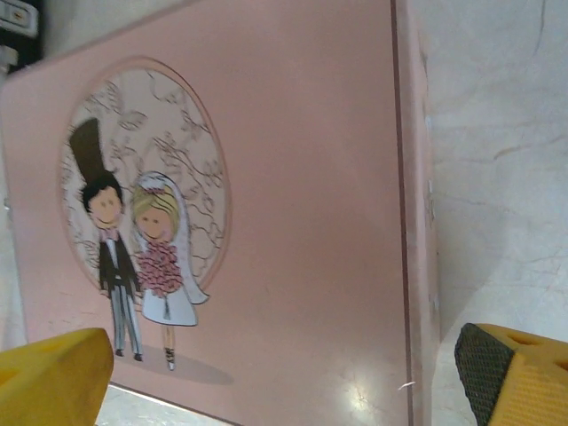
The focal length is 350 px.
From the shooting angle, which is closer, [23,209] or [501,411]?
[501,411]

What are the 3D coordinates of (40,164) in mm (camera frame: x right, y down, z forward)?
(-137, -28, 198)

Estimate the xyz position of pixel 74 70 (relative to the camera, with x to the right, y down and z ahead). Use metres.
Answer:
(-0.103, -0.072, 0.174)

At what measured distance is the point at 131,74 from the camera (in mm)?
153

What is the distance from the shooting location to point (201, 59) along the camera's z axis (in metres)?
0.134

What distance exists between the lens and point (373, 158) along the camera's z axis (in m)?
0.107

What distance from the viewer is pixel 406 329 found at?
10.8 centimetres

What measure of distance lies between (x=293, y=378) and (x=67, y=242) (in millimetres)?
146

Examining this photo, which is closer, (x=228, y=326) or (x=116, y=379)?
(x=228, y=326)

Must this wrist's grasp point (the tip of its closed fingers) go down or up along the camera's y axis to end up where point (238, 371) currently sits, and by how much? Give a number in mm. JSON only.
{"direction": "down", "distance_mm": 30}

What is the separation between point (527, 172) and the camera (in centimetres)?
15.8

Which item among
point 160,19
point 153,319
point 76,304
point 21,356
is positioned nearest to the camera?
point 21,356

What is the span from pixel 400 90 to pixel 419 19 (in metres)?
0.102

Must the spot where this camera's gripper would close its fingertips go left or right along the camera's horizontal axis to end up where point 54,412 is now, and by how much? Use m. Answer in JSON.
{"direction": "left", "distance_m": 0.048}

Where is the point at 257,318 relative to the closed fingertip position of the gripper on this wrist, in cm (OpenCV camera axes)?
(-1.0, 0.5, 4.2)

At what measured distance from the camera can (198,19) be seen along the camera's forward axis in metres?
0.132

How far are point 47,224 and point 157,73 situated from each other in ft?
0.392

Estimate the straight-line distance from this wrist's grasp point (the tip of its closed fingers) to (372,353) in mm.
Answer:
38

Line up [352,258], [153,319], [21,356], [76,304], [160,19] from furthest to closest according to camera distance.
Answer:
[76,304] > [153,319] > [160,19] > [352,258] > [21,356]

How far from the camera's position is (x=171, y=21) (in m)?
0.139

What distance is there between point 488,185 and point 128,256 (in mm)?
177

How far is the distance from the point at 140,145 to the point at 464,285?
171 mm

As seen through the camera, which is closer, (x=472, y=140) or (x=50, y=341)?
(x=50, y=341)

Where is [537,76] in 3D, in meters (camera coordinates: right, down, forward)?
(0.114, -0.061, 0.153)

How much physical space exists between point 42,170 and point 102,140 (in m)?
0.059

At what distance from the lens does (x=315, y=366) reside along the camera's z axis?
0.125 meters

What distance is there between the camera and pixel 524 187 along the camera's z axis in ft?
0.523
